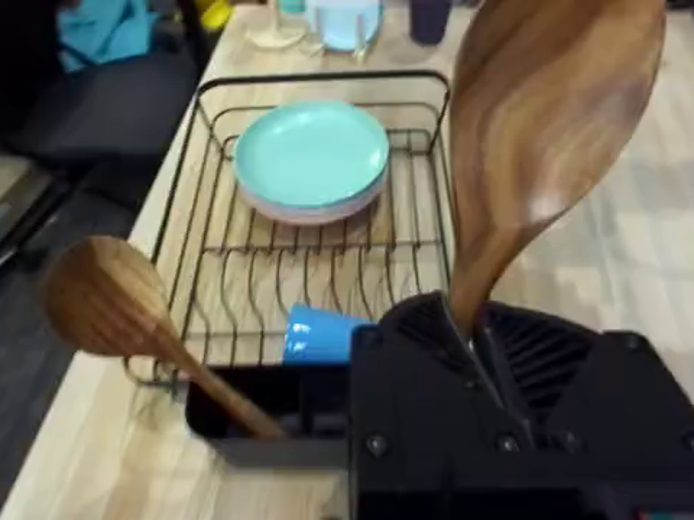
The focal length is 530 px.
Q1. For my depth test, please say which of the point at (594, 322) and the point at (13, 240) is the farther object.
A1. the point at (13, 240)

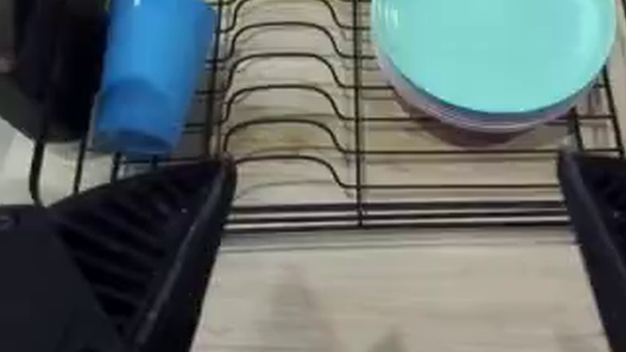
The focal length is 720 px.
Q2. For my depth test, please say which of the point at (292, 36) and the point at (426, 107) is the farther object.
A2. the point at (292, 36)

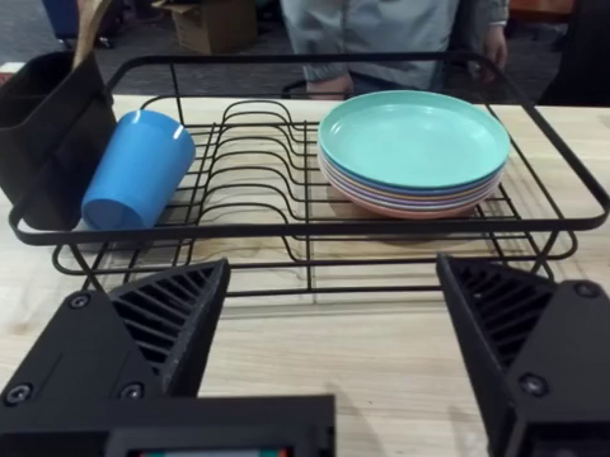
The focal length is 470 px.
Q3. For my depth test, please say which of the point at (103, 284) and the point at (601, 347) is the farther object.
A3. the point at (103, 284)

